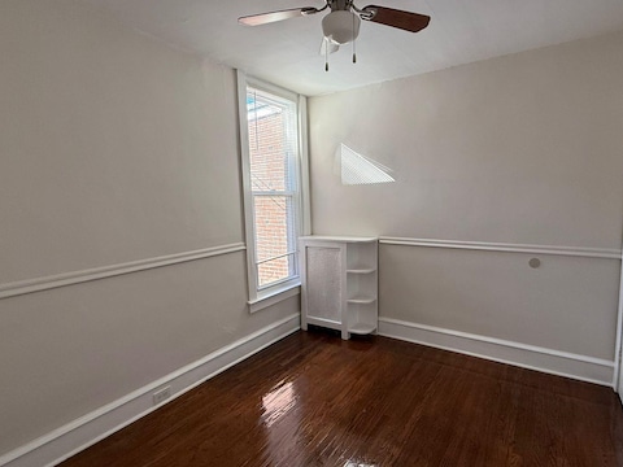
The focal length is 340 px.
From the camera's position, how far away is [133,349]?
2.22 m

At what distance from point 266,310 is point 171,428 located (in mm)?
1246

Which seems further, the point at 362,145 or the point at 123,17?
the point at 362,145

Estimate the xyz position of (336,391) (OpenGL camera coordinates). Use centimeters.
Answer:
(18, -111, -241)

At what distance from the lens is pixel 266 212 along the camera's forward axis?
322 centimetres

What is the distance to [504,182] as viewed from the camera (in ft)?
8.38

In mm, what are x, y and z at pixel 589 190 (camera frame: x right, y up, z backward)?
(1896, 297, -2231)

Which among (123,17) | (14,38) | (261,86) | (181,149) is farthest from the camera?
(261,86)

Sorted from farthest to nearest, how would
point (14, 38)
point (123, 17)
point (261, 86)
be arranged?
point (261, 86) > point (123, 17) > point (14, 38)

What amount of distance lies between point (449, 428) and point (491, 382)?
0.67m

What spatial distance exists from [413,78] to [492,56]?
62 cm

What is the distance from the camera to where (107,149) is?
203cm

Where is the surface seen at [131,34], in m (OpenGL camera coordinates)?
(-1.07, 1.19, -2.12)

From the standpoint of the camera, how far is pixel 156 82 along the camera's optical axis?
7.41ft

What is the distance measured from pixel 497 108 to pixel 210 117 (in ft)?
7.08

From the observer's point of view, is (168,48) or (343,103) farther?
(343,103)

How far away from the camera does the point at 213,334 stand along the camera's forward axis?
8.91 feet

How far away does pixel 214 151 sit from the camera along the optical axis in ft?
8.70

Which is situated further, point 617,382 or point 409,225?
point 409,225

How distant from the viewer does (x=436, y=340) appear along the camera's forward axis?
3000 millimetres

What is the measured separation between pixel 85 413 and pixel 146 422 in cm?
35

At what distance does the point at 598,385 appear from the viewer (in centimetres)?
228

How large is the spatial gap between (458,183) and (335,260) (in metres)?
1.28
